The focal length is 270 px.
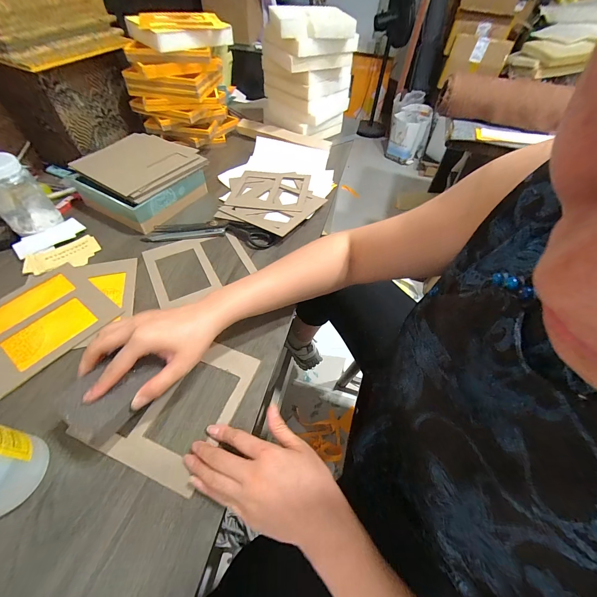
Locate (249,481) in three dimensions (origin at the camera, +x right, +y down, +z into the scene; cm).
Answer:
(-4.8, 17.9, 26.7)

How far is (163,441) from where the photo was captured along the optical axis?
1.048 ft

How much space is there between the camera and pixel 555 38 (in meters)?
1.560

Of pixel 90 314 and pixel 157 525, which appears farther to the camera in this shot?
pixel 90 314

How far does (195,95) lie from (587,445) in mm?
821

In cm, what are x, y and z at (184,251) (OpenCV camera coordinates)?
(-21.4, -8.8, 51.3)

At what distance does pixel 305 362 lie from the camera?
94.4 centimetres

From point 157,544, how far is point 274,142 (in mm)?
807

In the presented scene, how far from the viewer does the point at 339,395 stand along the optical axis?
1084mm

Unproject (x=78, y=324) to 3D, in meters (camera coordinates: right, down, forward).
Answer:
(-0.329, 0.038, 0.409)

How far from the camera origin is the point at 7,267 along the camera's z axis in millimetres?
460

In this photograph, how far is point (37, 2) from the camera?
0.464 m

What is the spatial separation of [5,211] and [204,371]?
1.532 ft

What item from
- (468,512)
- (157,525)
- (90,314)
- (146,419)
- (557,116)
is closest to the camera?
(468,512)

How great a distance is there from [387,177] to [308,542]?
2314 mm

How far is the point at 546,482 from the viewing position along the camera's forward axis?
0.164m

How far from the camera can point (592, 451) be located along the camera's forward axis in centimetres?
14.4

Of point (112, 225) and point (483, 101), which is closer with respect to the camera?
point (112, 225)

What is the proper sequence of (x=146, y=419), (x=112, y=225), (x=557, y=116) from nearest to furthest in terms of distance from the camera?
(x=146, y=419) < (x=112, y=225) < (x=557, y=116)

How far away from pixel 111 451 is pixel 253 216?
44.2cm

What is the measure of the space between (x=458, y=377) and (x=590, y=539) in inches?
4.35

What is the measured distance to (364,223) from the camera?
192.1 cm

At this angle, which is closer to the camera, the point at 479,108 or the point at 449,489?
the point at 449,489
